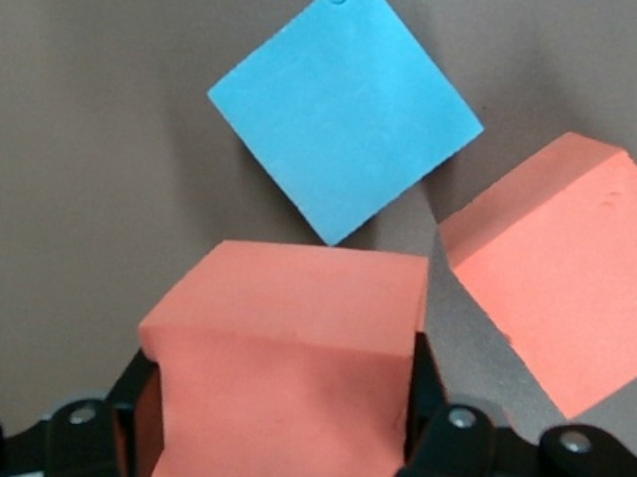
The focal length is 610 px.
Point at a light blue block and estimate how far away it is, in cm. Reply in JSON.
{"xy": [341, 105], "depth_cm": 18.0}
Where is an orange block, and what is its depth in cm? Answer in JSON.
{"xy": [570, 252], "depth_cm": 17.7}
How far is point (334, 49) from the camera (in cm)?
17.8
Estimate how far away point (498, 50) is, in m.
0.232
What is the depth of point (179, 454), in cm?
13.4
